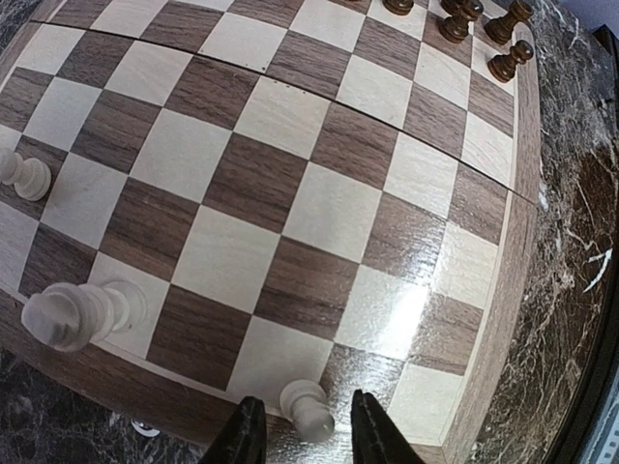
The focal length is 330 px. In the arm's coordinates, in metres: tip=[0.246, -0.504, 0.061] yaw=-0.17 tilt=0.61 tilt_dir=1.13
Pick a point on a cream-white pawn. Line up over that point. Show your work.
Cream-white pawn: pixel (308, 409)
Where the gripper would land: (305, 402)
Offset right in the picture ~ 0.000 m
Offset up in the picture ~ -0.002 m
Picture right, in the arm's axes = (cos(yaw), sin(yaw)) = (cos(-0.17), sin(-0.17)) = (0.986, -0.169)
Picture up, in the arm's axes = (-sin(yaw), cos(yaw)) = (0.169, 0.986)
Move = offset right * picture right + offset up * picture up = 0.000 * (0.986, -0.169) + (-0.002) * (0.169, 0.986) = (0.000, -0.002) m
Goal = tip + move = (0.246, -0.504) + (0.000, -0.002) = (0.246, -0.506) m
Distance to move = sqrt(0.000**2 + (-0.002)**2) = 0.002 m
Already lined up (within 0.02 m)? 0.002 < 0.02, so yes
